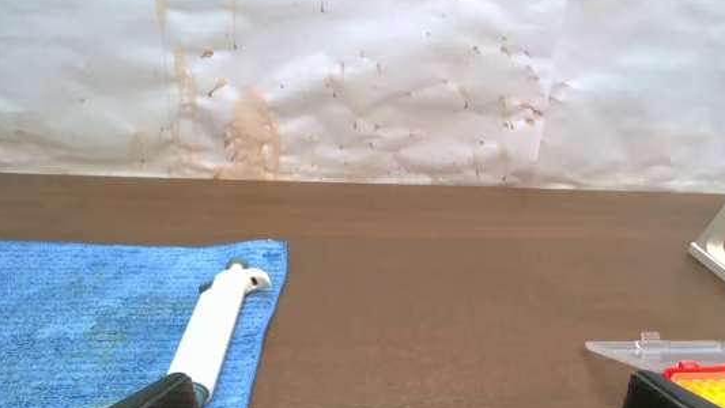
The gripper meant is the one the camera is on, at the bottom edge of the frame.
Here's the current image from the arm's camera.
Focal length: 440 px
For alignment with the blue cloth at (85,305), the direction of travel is left.
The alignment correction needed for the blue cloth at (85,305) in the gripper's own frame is 27 centimeters to the left and 13 centimeters down.
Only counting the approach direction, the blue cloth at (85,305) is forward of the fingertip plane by 21 centimeters.
